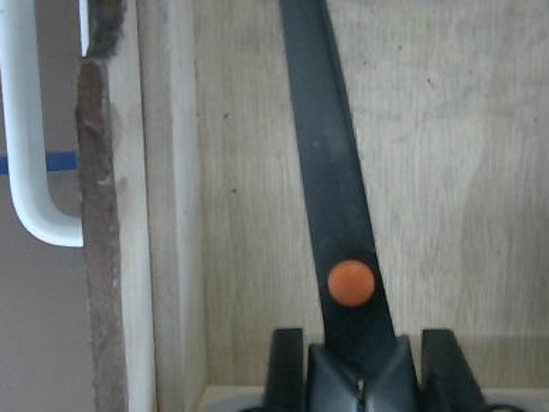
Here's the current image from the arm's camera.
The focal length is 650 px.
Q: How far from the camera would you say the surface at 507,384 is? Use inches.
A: 10.0 inches.
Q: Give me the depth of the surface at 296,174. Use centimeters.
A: 24.1 centimeters.
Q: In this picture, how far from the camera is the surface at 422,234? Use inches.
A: 9.5 inches.
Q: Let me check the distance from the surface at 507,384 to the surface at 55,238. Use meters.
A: 0.176 meters.
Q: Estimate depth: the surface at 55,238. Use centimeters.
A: 21.9 centimeters.
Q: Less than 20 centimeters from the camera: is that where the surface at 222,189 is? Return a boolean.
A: False
